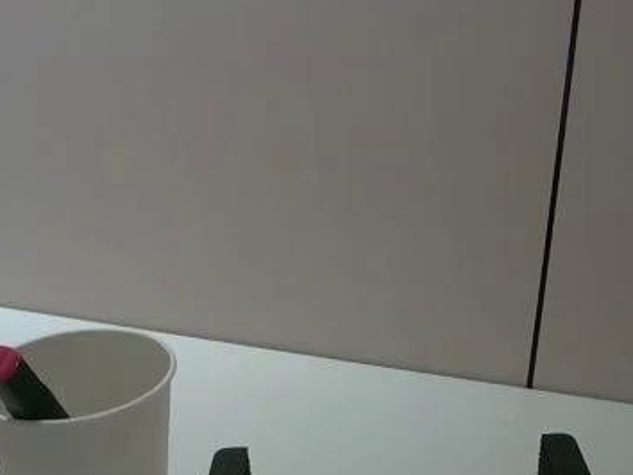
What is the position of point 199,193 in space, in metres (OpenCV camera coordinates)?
(-0.090, -0.034, 0.561)

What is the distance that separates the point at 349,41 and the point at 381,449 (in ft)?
0.900

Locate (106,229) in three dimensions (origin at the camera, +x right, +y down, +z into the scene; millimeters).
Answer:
(-173, -6, 601)

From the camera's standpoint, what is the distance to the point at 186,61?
528 mm

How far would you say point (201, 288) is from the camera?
0.590 metres

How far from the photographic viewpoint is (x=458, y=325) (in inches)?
20.79

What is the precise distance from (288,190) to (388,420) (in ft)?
0.608

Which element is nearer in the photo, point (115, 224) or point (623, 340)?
point (623, 340)

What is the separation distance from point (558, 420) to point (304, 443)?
175mm

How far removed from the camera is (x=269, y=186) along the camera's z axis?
0.540 meters

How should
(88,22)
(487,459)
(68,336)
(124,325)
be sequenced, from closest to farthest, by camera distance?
(68,336)
(487,459)
(88,22)
(124,325)

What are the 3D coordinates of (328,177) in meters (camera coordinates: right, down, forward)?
(0.009, -0.044, 0.523)

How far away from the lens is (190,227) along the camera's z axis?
0.575 metres

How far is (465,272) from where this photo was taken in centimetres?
51.2

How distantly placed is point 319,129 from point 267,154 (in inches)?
1.81

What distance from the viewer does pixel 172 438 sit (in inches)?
18.57

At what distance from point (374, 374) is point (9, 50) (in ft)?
1.243

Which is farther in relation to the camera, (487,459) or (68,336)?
(487,459)

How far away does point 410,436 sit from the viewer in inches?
18.26

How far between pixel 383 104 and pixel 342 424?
0.730ft

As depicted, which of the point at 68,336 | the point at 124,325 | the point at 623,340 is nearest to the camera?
the point at 68,336

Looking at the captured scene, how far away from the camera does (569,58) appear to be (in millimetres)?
442

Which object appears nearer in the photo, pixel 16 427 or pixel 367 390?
pixel 16 427
